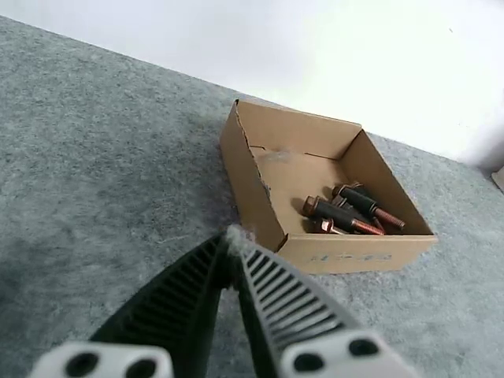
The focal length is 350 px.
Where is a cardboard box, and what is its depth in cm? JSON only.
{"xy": [284, 155], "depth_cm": 37.3}
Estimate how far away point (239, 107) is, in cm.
32.9
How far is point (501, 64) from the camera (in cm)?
46.7
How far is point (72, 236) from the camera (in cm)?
22.1
